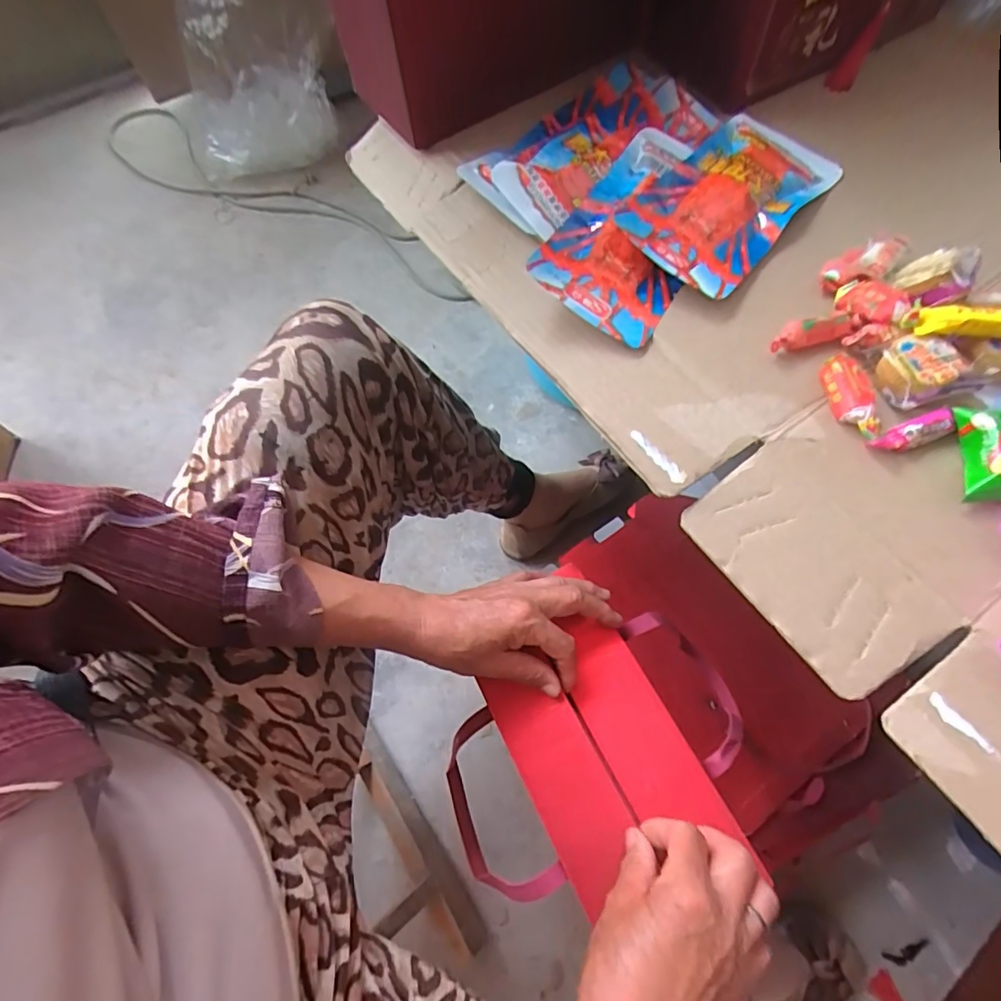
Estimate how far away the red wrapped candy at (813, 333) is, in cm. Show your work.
Edges: (771, 341), (856, 324)
Real span ≈ 5.7 cm
Span in pixels = √((856 - 771)² + (341 - 324)²) = 87 px
Focal length ≈ 530 px
Distance = focal length × real span / span in pixels = 530 × 5.7 / 87 = 34.7 cm
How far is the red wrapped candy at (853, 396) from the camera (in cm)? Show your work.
Edges: (837, 354), (869, 439)
Real span ≈ 5.7 cm
Span in pixels = √((869 - 837)² + (439 - 354)²) = 91 px
Distance = focal length × real span / span in pixels = 530 × 5.7 / 91 = 33.2 cm
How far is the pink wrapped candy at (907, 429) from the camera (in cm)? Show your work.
Edges: (871, 447), (953, 416)
Real span ≈ 5.2 cm
Span in pixels = √((953 - 871)² + (447 - 416)²) = 88 px
Distance = focal length × real span / span in pixels = 530 × 5.2 / 88 = 31.3 cm
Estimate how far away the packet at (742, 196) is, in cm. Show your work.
Edges: (788, 137), (663, 270)
Real span ≈ 14.0 cm
Span in pixels = √((788 - 663)² + (270 - 137)²) = 183 px
Distance = focal length × real span / span in pixels = 530 × 14.0 / 183 = 40.5 cm
